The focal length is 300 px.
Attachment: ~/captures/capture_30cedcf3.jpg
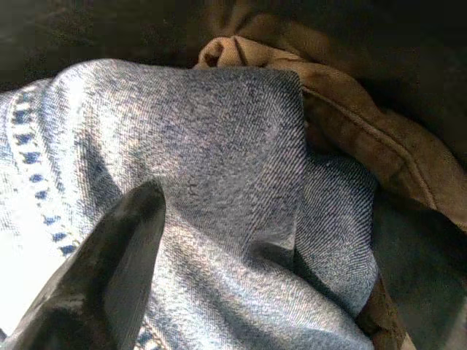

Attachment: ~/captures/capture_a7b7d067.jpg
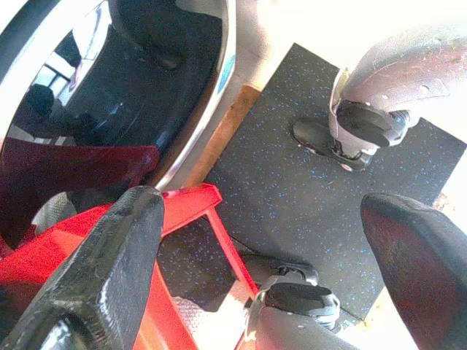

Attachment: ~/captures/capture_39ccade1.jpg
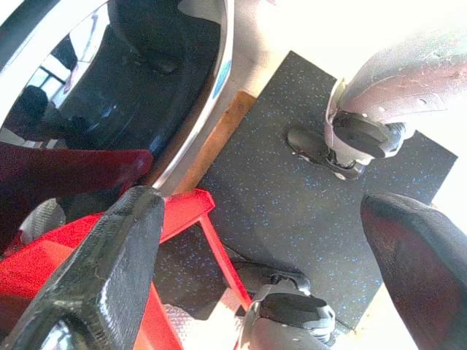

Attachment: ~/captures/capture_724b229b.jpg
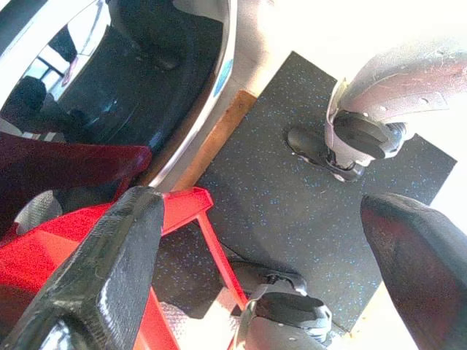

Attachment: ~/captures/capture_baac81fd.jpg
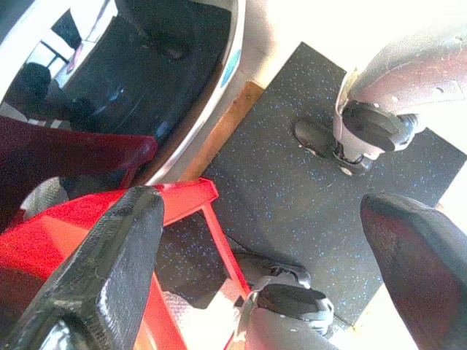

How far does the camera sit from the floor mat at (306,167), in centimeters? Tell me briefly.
68 cm, roughly.

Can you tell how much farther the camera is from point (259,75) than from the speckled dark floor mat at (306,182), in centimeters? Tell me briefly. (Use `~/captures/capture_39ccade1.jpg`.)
Depth difference is 21 cm.

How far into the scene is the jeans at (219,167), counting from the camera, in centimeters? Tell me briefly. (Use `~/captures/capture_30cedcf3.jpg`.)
9 cm, roughly.

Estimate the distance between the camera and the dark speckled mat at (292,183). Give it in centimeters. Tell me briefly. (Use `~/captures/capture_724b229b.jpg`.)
Somewhere near 68 cm.

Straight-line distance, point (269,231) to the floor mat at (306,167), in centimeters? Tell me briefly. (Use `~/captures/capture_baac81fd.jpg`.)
approx 17 cm

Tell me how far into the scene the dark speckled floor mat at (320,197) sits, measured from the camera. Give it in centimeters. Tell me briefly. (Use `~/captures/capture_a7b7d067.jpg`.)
Looks like 68 cm.

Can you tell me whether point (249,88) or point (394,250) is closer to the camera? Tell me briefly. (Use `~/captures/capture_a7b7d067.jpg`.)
Point (394,250) is nearer the lens.

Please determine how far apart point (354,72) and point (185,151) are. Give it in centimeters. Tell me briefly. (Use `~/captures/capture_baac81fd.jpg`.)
About 49 cm apart.

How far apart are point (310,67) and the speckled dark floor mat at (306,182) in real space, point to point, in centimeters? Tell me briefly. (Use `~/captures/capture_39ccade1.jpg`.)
Somewhere around 28 cm.

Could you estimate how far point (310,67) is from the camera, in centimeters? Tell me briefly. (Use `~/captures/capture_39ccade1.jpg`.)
Maybe 72 cm.

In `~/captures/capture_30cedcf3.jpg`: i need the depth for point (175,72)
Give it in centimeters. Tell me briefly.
The camera is 9 cm from point (175,72).

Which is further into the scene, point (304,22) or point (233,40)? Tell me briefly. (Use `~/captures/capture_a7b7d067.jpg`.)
It would be point (304,22).

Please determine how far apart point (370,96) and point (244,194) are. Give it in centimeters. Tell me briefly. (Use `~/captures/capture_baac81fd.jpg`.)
41 cm or so.

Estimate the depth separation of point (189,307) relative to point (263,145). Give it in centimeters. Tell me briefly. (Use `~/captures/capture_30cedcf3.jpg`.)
That's about 2 cm.

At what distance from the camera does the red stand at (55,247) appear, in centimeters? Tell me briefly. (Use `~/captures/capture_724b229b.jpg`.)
Estimated at 25 cm.

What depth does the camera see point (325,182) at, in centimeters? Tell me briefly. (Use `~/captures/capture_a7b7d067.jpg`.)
Close to 68 cm.

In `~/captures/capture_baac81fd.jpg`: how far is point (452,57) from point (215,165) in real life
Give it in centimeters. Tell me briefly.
roughly 53 cm

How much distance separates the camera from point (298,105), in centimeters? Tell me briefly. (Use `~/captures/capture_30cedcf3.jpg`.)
Its depth is about 9 cm.

